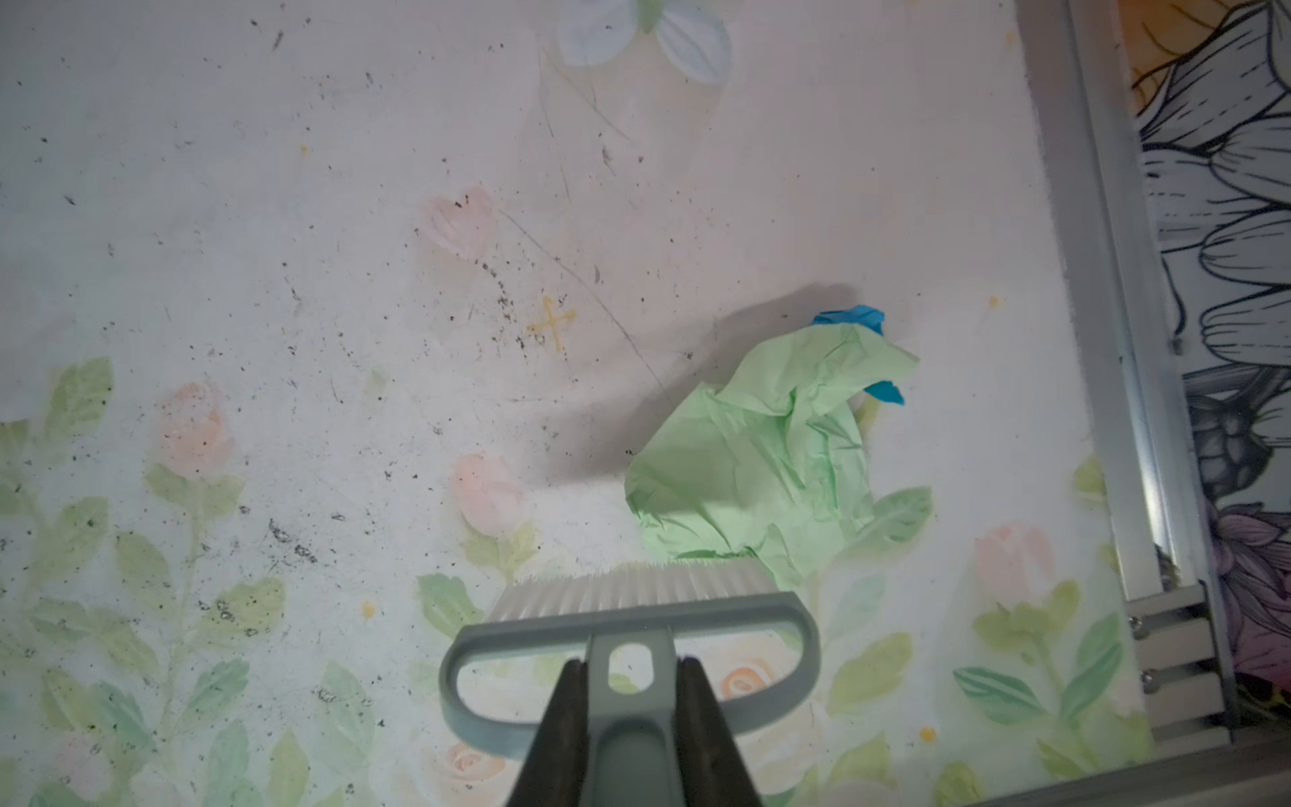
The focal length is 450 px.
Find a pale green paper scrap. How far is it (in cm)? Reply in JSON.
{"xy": [746, 477], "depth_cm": 20.8}
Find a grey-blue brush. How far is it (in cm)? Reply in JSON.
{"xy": [639, 603], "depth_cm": 10.8}
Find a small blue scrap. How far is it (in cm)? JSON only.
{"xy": [863, 315], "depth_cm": 20.3}
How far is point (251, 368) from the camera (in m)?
0.236
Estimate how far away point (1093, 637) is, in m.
0.231
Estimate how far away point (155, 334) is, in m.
0.236
